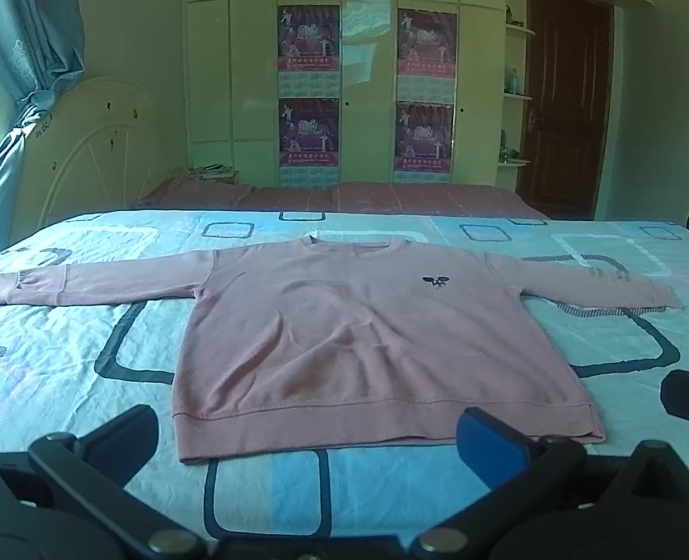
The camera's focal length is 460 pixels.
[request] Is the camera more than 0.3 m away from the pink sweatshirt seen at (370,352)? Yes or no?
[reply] Yes
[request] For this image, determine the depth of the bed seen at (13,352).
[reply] ~47.2 cm
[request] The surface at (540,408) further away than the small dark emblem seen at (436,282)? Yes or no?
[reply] No
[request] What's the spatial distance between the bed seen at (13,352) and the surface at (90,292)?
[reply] ~18.5 cm
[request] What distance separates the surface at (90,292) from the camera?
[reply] ~64.0 cm
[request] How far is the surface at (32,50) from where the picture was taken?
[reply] ~96.3 cm
